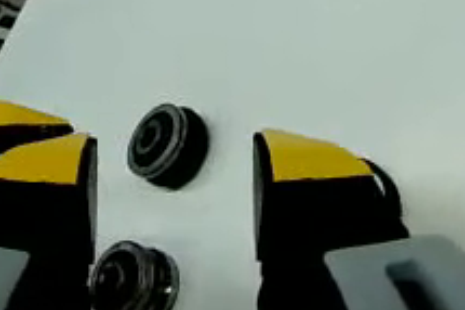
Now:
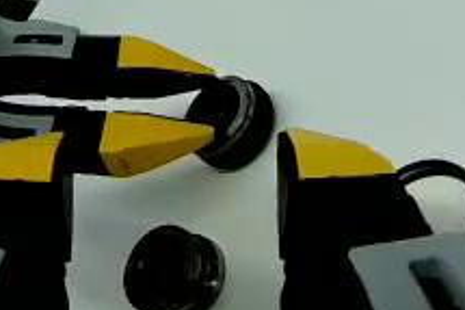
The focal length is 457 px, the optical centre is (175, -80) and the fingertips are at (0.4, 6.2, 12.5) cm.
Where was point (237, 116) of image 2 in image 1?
[172, 138]
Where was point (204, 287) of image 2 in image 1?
[160, 295]
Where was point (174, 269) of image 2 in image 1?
[132, 280]
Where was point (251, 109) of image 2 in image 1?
[185, 131]
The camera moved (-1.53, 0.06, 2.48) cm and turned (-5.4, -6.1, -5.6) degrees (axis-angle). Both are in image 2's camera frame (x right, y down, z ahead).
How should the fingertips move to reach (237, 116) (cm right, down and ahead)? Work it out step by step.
Same point in image 1: (172, 138)
Lens distortion: too large to triangulate
Depth by eye ~ 18.3 cm
Right of the camera ~ 2.7 cm
Down from the camera ~ 8.4 cm
Offset = (right, down, depth) - fingertips = (2.7, 8.4, 18.3) - (0.4, 6.2, 12.5) = (2.3, 2.2, 5.8) cm
Would the fingertips close on that exact spot? no
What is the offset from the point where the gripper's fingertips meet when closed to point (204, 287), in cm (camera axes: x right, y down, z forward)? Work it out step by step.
Same point in image 1: (160, 295)
Lens distortion: too large to triangulate
Depth by eye ~ 13.2 cm
Right of the camera ~ 1.1 cm
Down from the camera ~ 13.8 cm
Offset = (right, down, depth) - fingertips = (1.1, 13.8, 13.2) - (0.4, 6.2, 12.5) = (0.7, 7.6, 0.7) cm
Would the fingertips close on that exact spot? no
